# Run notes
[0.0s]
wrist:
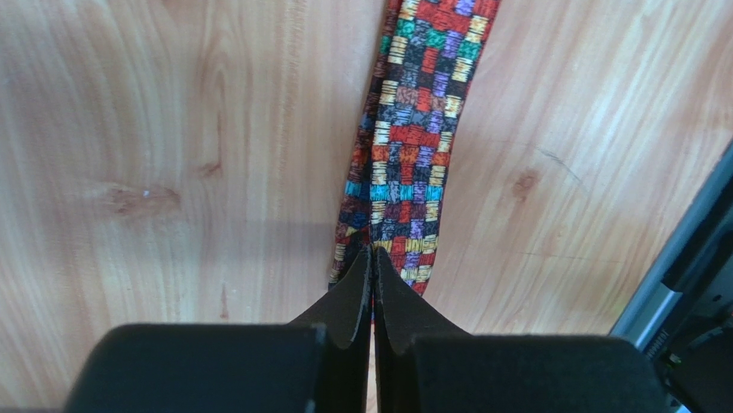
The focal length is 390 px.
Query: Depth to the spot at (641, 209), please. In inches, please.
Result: Close to 8 inches.
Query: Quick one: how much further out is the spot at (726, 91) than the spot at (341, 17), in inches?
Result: The spot at (726, 91) is 2 inches farther back.
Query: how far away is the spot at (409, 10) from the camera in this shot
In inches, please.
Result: Depth: 5 inches.
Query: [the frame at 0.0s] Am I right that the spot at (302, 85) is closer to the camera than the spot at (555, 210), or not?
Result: yes
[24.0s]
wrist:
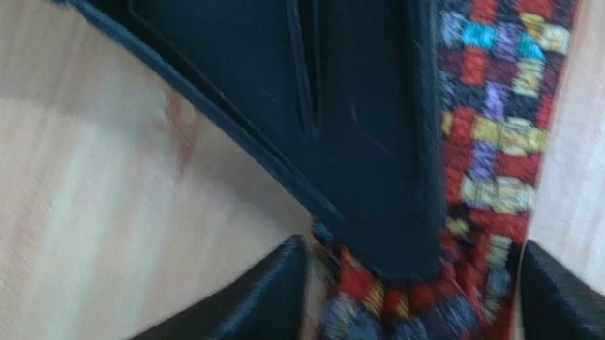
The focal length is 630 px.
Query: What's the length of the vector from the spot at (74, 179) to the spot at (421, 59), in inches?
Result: About 4 inches apart.
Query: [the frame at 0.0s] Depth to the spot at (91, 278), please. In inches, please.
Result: I'd say 7 inches.
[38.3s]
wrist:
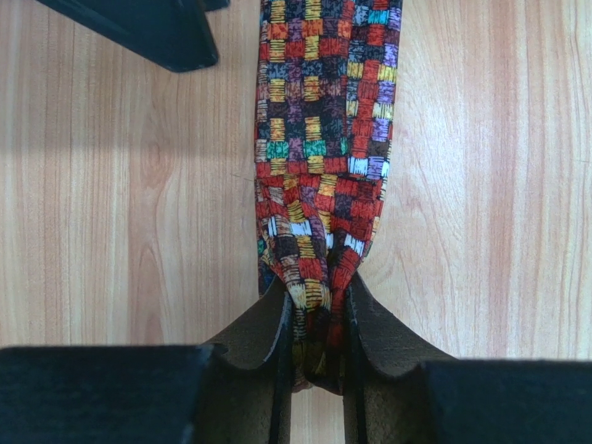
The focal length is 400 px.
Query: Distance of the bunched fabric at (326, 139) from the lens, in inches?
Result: It's about 6 inches away.
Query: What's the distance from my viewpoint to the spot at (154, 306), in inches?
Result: About 6 inches.
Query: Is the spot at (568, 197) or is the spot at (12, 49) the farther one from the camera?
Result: I'd go with the spot at (12, 49).
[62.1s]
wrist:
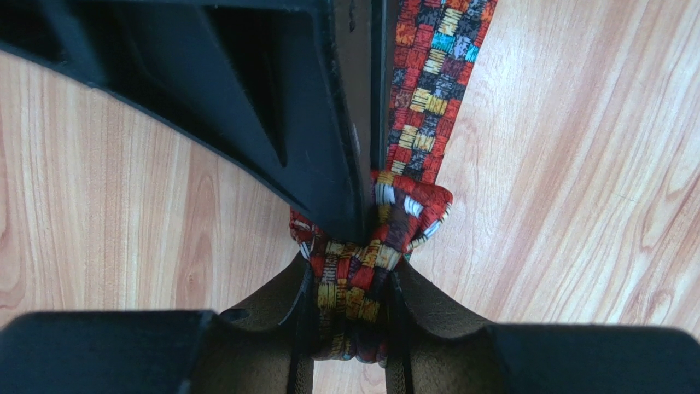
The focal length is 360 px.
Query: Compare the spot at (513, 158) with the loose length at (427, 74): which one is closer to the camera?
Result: the loose length at (427, 74)
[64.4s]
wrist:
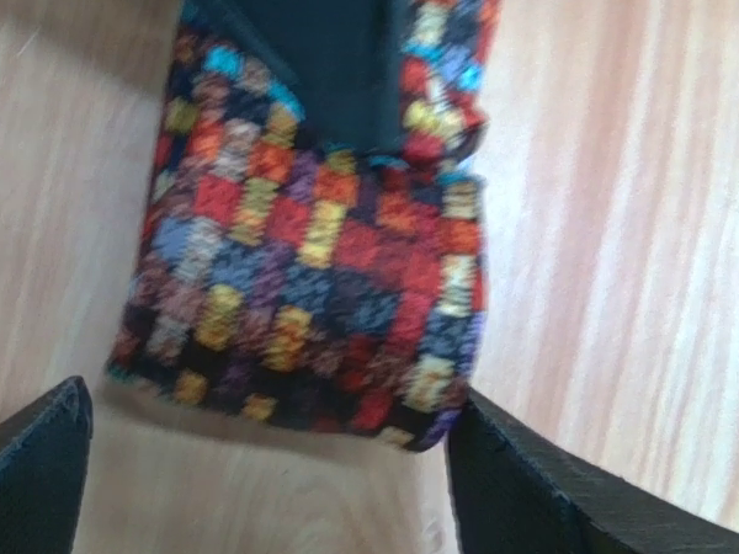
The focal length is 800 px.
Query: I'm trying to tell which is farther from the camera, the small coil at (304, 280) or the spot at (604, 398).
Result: Looks like the spot at (604, 398).
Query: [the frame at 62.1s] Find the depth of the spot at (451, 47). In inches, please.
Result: The depth is 4 inches.
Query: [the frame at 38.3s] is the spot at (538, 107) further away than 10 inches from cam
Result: no
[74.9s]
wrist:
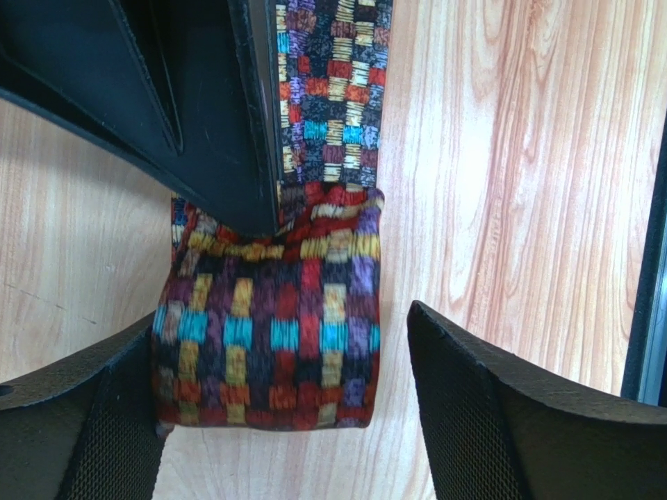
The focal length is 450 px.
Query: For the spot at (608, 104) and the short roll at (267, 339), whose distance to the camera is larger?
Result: The spot at (608, 104) is the more distant one.
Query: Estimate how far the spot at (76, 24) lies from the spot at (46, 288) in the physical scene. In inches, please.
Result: Around 4 inches, point to point.
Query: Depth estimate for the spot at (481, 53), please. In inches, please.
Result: It's about 7 inches away.
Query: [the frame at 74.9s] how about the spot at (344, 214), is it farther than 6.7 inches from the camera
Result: no
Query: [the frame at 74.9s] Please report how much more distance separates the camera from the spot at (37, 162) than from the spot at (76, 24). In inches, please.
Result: Around 2 inches deeper.
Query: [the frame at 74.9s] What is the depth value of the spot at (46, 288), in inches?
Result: 6 inches.
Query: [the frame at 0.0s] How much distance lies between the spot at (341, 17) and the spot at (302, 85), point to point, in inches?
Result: 1 inch
